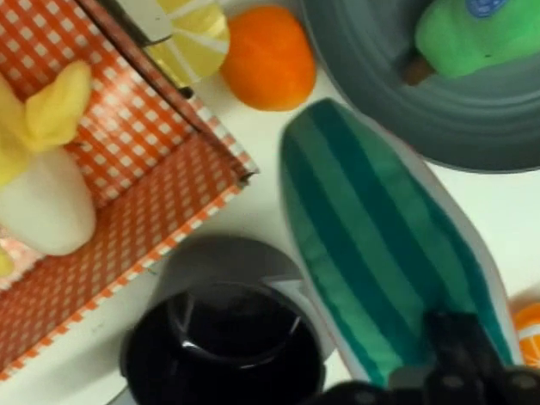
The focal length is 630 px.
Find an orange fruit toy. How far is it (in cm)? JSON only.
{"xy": [267, 70], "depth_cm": 33.4}
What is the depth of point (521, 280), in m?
0.46
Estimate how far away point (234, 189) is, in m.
0.30
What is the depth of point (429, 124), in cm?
38.4
